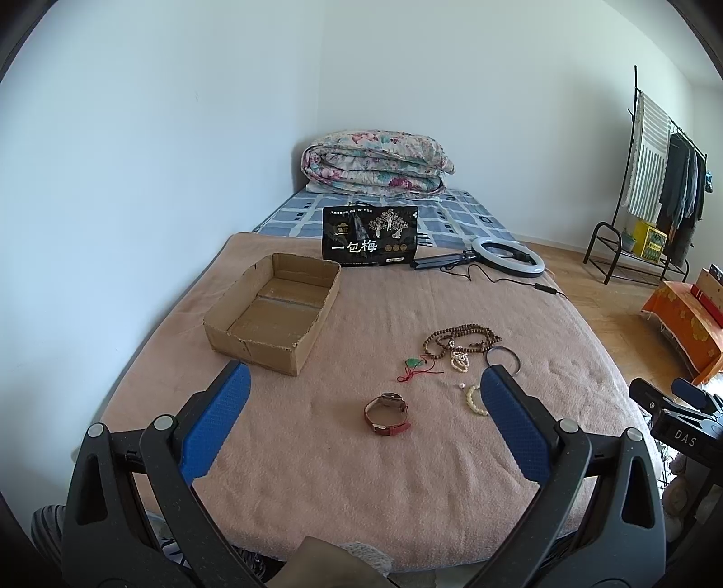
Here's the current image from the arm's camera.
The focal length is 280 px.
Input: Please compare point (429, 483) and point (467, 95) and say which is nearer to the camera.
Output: Point (429, 483)
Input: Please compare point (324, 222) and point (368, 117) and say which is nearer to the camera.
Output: Point (324, 222)
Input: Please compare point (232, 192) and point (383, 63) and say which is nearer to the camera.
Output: Point (232, 192)
